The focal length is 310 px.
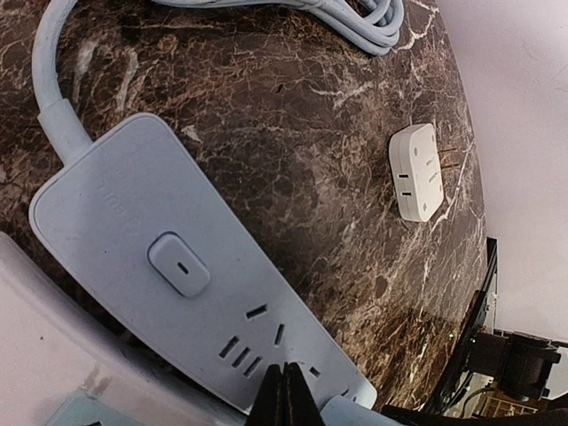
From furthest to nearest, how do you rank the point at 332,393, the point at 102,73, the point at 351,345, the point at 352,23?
the point at 351,345, the point at 352,23, the point at 332,393, the point at 102,73

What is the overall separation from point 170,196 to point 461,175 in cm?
32.6

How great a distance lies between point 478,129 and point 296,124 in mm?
397

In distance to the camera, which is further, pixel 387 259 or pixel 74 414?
pixel 387 259

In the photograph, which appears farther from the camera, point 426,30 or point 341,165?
point 426,30

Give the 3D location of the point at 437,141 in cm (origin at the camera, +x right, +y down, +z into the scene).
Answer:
(14.9, -6.7, 25.0)

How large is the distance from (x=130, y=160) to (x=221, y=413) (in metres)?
0.084

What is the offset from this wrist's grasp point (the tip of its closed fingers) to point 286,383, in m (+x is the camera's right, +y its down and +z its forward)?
(0.000, -0.006, -0.015)

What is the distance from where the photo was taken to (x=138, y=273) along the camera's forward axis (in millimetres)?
70

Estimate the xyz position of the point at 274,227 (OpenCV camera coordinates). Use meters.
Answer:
(-0.001, 0.006, 0.133)

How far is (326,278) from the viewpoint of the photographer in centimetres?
15.7

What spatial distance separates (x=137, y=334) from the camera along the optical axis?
0.226 feet

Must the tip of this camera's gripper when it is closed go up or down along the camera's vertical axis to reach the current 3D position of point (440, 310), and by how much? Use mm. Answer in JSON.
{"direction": "down", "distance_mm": 48}

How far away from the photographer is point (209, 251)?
81mm

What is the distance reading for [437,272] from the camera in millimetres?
263

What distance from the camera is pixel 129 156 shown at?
68 mm

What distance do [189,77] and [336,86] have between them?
86 mm

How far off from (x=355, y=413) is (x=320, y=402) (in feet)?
0.051

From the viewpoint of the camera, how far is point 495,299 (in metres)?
0.538

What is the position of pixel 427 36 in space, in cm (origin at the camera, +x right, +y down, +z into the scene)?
(15.1, -17.8, 24.4)

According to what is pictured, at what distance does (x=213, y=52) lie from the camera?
109 mm

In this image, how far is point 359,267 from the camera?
0.176 meters

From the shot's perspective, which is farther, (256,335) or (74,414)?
(256,335)

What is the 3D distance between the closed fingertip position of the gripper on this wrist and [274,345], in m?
0.011

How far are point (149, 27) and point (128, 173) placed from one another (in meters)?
0.065

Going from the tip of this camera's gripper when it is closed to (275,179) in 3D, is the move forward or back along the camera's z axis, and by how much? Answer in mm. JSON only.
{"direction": "forward", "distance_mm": 40}

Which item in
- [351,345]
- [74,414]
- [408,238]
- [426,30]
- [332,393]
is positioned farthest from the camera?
[426,30]
